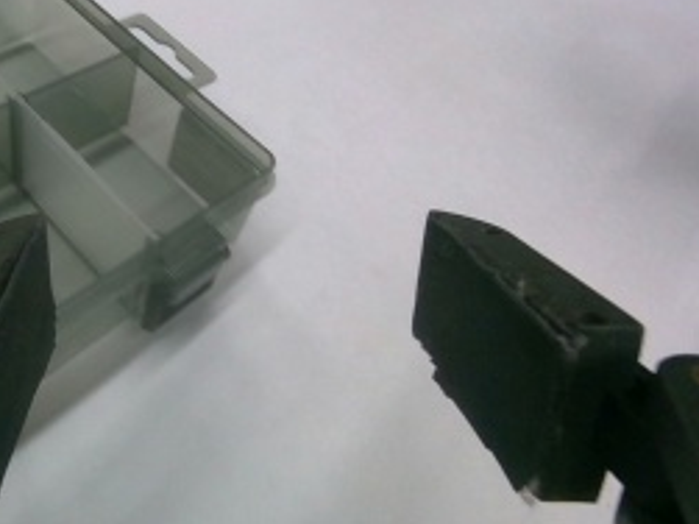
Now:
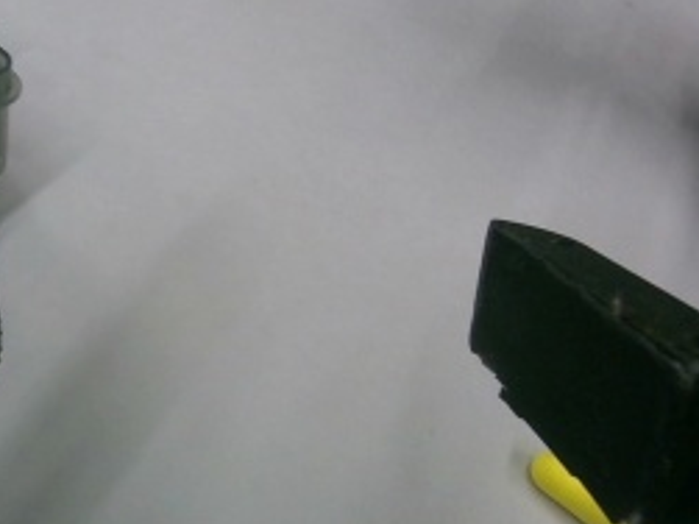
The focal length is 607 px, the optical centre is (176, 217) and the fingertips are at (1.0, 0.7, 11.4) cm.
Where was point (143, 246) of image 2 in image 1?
[349, 312]
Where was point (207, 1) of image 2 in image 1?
[385, 90]
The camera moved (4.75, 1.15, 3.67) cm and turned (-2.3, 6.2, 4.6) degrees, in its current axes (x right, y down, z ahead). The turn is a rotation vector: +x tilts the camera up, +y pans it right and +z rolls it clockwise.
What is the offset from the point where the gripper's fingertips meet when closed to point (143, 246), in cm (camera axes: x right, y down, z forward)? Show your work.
In image 1: (349, 312)
Lens distortion: small
Without the rotation = (349, 312) rotated by (2.3, -6.2, -4.6) degrees = (285, 274)
Disparity in x = 285 - 143 = 142 px
Pixels from centre = 285 - 176 = 109 px
Depth = (focal length × move right - pixels from centre × move ahead) / disparity = (607 × 4.75 - 109 × 3.67) / 142 = (2883.25 - 400.03) / 142 = 2483.22 / 142 = 17.5 cm
Right of the camera = (x - centre x) × depth / focal length = (143 - 176) × 17.5 / 607 = -1.0 cm
Down from the camera = (y - centre y) × depth / focal length = (246 - 217) × 17.5 / 607 = 0.8 cm
Offset = (right, down, depth) - fingertips = (-1.0, 0.8, 17.5) - (1.0, 0.7, 11.4) = (-2.0, 0.1, 6.1) cm
Would closing now pinch that exact spot? no
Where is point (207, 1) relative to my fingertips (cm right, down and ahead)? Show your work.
In image 1: (385, 90)
Lens distortion: small
Without the rotation = (385, 90) rotated by (2.3, -6.2, -4.6) degrees = (304, 55)
Disparity in x = 304 - 207 = 97 px
Pixels from centre = 304 - 176 = 128 px
Depth = (focal length × move right - pixels from centre × move ahead) / disparity = (607 × 4.75 - 128 × 3.67) / 97 = (2883.25 - 469.76) / 97 = 2413.49 / 97 = 24.9 cm
Right of the camera = (x - centre x) × depth / focal length = (207 - 176) × 24.9 / 607 = 1.3 cm
Down from the camera = (y - centre y) × depth / focal length = (1 - 217) × 24.9 / 607 = -8.9 cm
Offset = (right, down, depth) - fingertips = (1.3, -8.9, 24.9) - (1.0, 0.7, 11.4) = (0.3, -9.6, 13.5) cm
Would closing now pinch that exact spot? no
